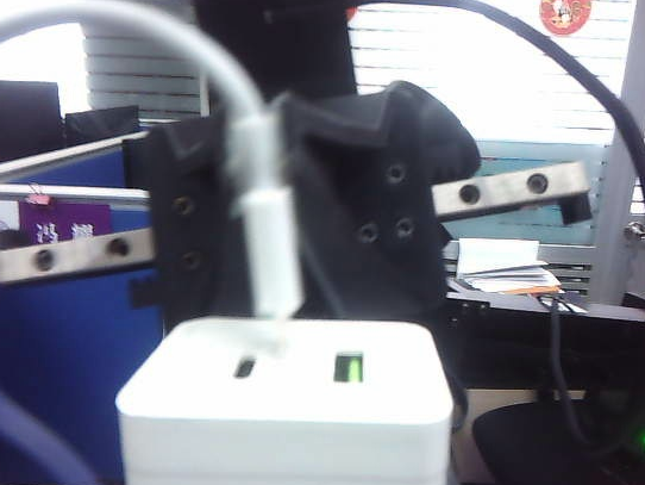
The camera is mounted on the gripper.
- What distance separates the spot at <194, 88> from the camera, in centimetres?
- Around 188 centimetres
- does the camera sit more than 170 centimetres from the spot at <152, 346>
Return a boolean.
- False
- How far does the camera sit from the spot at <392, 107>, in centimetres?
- Around 15 centimetres
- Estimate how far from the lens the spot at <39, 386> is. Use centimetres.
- Around 78 centimetres
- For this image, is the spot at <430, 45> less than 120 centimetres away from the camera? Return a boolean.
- False
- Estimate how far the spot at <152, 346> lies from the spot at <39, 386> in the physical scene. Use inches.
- Around 7 inches
